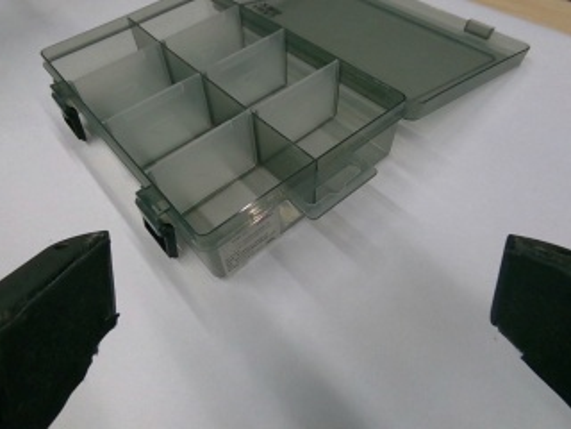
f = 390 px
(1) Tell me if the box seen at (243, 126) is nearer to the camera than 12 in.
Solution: Yes.
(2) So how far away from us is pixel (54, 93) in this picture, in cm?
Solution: 23.2 cm.
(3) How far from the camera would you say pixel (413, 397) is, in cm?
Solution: 15.6 cm.
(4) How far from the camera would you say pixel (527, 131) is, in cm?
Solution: 24.1 cm.
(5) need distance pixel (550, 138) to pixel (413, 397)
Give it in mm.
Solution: 176 mm.
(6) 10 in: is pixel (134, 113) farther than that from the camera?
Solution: No.
